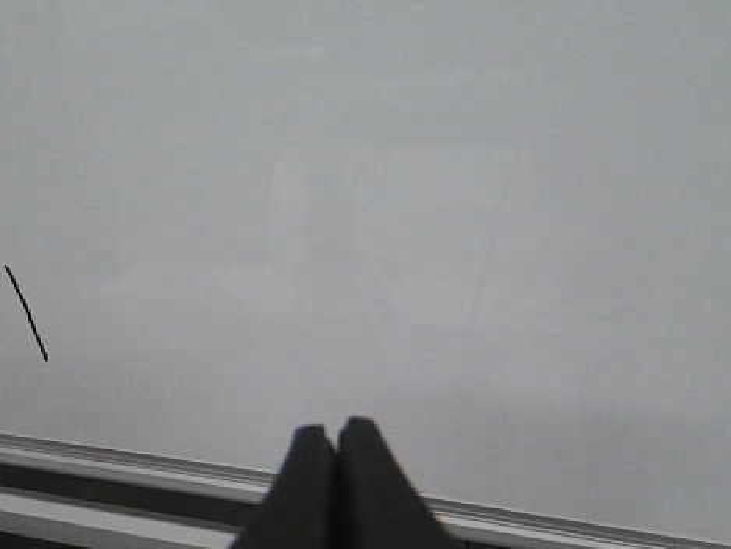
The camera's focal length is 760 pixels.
> Say the depth of pixel 137,203.
Maybe 353 mm.
> Say the depth of pixel 204,520.
Maybe 433 mm.
> Say the depth of pixel 446,245.
Maybe 319 mm.
> Say the depth of pixel 158,103.
Maybe 332 mm.
> Say the depth of pixel 0,36.
Maybe 339 mm.
> Say the depth of pixel 610,487.
Maybe 342 mm.
> distance camera pixel 536,22
Its depth is about 277 mm.
> How far is pixel 536,22 to pixel 204,520?
I get 317 mm.
